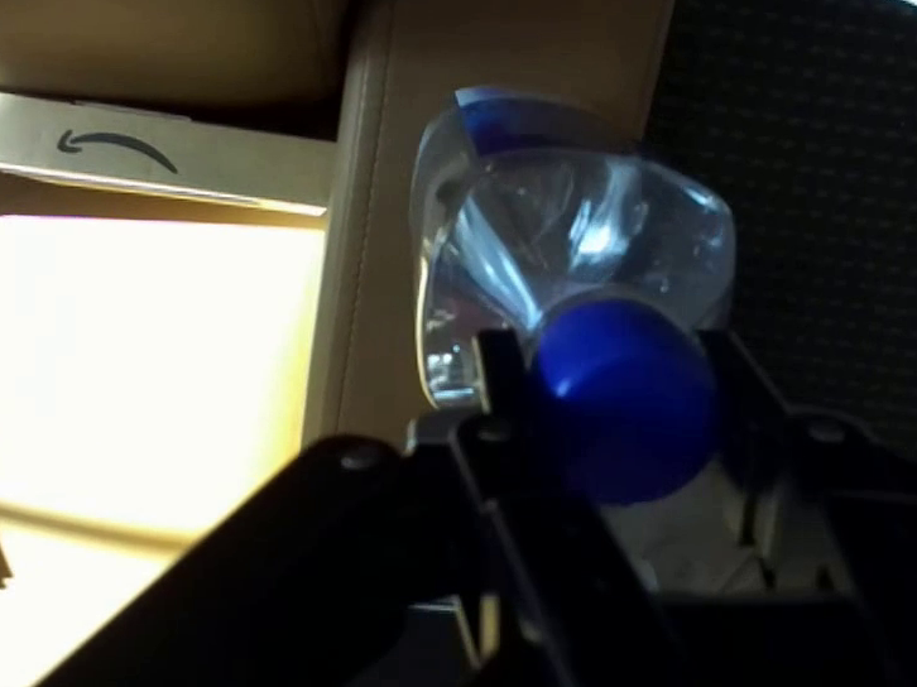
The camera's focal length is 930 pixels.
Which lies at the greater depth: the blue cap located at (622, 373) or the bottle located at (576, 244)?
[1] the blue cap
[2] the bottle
2
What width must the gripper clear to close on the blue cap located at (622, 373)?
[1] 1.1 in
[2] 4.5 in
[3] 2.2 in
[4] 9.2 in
1
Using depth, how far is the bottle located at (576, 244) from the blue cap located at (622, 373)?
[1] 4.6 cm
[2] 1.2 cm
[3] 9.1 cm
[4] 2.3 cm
1
